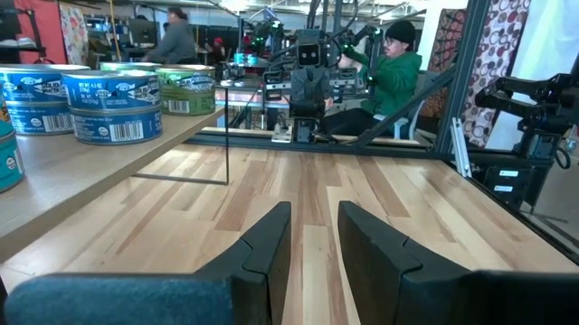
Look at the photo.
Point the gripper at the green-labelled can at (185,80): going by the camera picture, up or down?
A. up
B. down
A
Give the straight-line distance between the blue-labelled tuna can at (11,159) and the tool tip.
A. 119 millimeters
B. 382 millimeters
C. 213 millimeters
C
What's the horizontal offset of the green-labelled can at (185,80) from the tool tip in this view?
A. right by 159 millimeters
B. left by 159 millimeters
B
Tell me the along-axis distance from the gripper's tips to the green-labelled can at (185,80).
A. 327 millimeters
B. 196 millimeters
A
